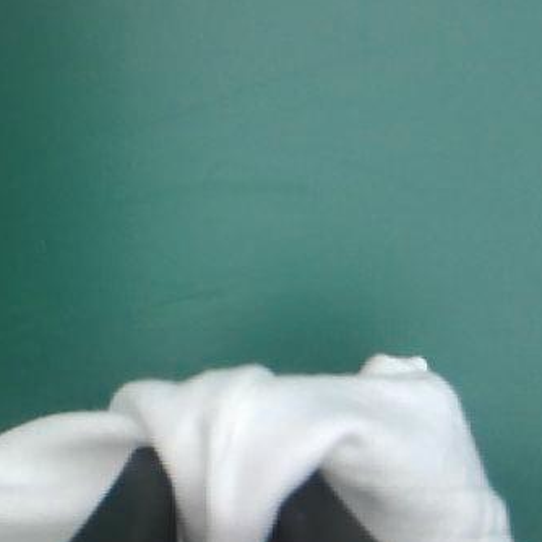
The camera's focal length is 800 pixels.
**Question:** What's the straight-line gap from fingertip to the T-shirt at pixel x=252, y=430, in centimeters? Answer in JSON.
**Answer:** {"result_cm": 2.1}

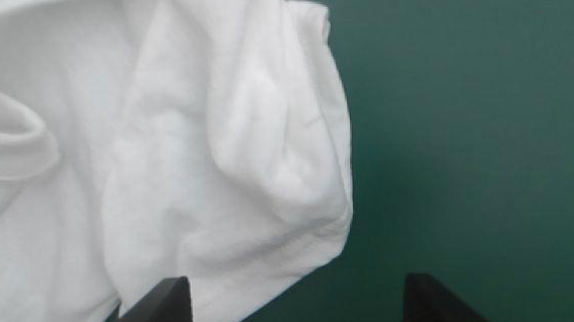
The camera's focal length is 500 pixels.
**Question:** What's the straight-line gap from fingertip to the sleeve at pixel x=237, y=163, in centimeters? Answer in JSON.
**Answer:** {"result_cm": 6.6}

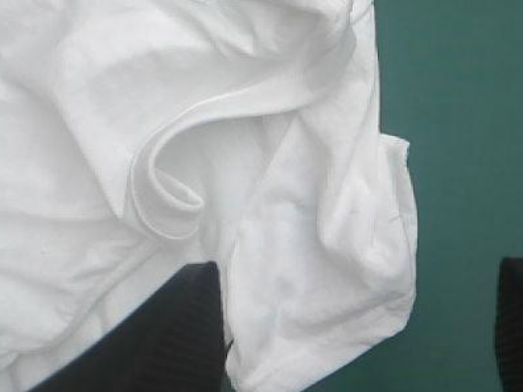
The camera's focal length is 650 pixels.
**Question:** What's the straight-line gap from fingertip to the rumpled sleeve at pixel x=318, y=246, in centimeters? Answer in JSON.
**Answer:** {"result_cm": 20.4}

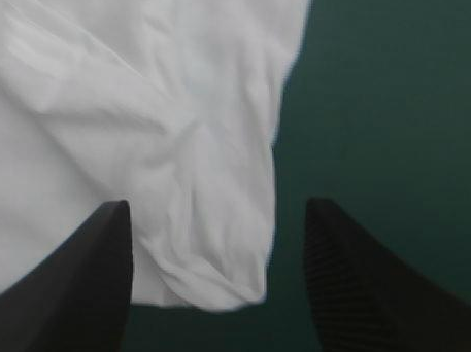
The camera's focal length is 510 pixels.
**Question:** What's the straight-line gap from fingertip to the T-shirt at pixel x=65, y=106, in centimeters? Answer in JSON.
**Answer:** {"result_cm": 16.0}

